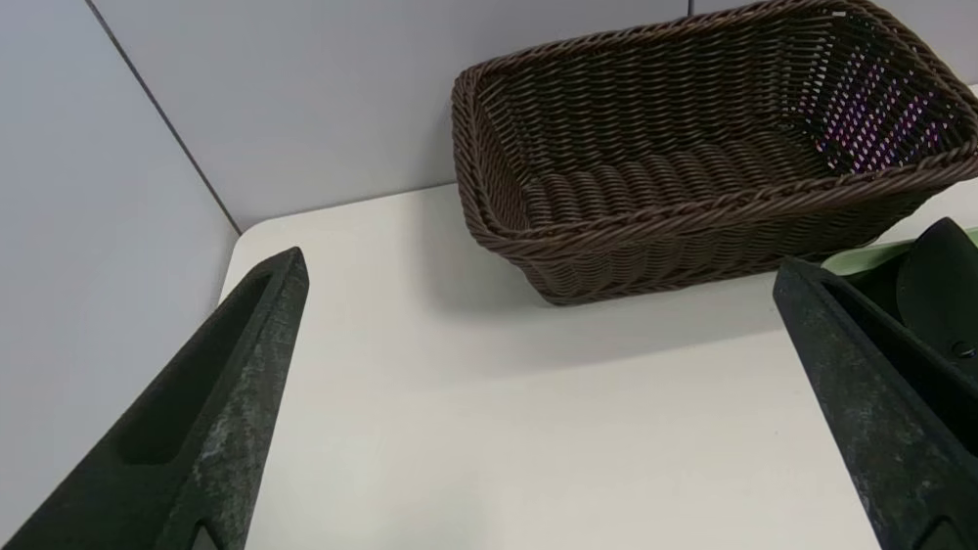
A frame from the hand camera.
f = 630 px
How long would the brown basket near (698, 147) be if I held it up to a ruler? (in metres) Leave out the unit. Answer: 0.296
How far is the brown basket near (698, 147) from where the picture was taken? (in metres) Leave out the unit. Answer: 0.506
